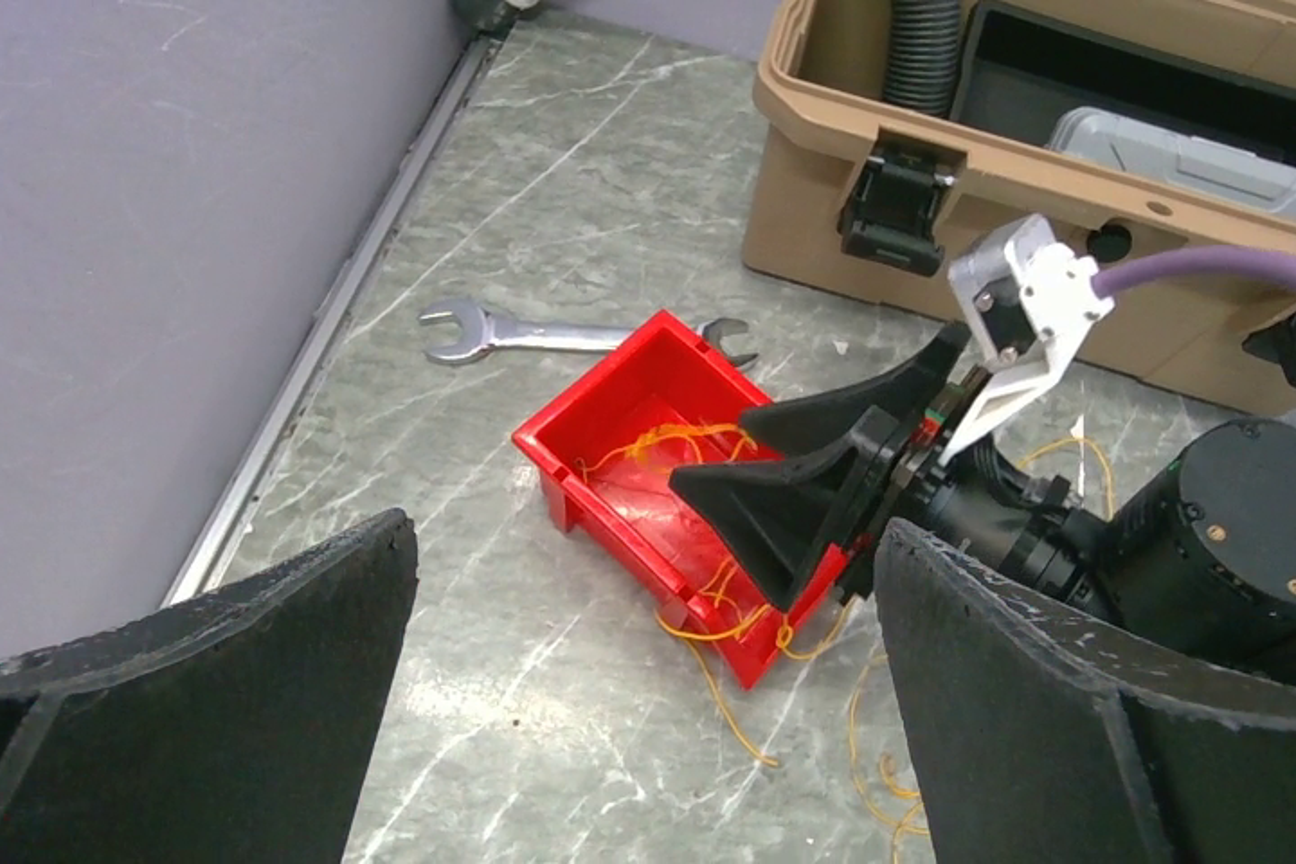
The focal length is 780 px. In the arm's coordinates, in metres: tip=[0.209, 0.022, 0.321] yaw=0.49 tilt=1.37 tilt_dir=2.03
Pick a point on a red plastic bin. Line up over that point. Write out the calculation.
Red plastic bin: pixel (661, 382)
Going straight down, the gripper lands at: (590, 730)
Offset right in the image ≈ 0.031 m
Offset up in the image ≈ 0.207 m
Image right, in the arm's axes = (cos(yaw), sin(yaw)) = (cos(0.49), sin(0.49)) = (0.882, 0.471)
Image up, in the arm's axes = (-sin(yaw), cos(yaw)) = (-0.471, 0.882)
Move = offset right × image right + offset up × image up = 0.031 × (0.882, 0.471) + 0.207 × (-0.471, 0.882) = (-0.070, 0.197) m
Goal = tip + move = (0.209, 0.022) + (-0.070, 0.197) = (0.139, 0.219) m
Length of the move = √((-0.070)² + 0.197²) = 0.209 m
Lined up to begin with (within 0.02 m)? 0.209 ≥ 0.02, so no
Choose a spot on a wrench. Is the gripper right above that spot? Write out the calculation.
Wrench: pixel (492, 332)
Going straight down, the gripper lands at: (590, 730)
Offset right in the image ≈ -0.081 m
Offset up in the image ≈ 0.245 m
Image right, in the arm's axes = (cos(yaw), sin(yaw)) = (cos(0.49), sin(0.49)) = (0.882, 0.471)
Image up, in the arm's axes = (-sin(yaw), cos(yaw)) = (-0.471, 0.882)
Move = offset right × image right + offset up × image up = -0.081 × (0.882, 0.471) + 0.245 × (-0.471, 0.882) = (-0.187, 0.178) m
Goal = tip + move = (0.209, 0.022) + (-0.187, 0.178) = (0.022, 0.200) m
Length of the move = √((-0.187)² + 0.178²) = 0.258 m
Lined up (within 0.02 m)? 0.258 ≥ 0.02, so no
